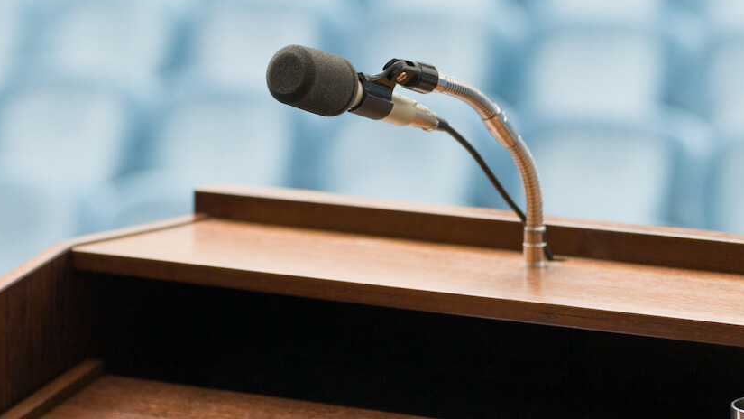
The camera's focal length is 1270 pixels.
Prompt: Estimate the camera's range to the black foam microphone windscreen. Report lengths in feet.
Response: 3.4

Prompt: Is it the spot at (125, 263) or the spot at (335, 87) that's closer to the camera?
Response: spot at (335, 87)

Prompt: how far is it the black foam microphone windscreen near (312, 80) to the spot at (646, 252)
Report lengths in feet.
Response: 1.4

Prompt: What distance is there between the spot at (401, 216) and the spot at (125, 263)? Report lengths in feet.
Response: 1.0

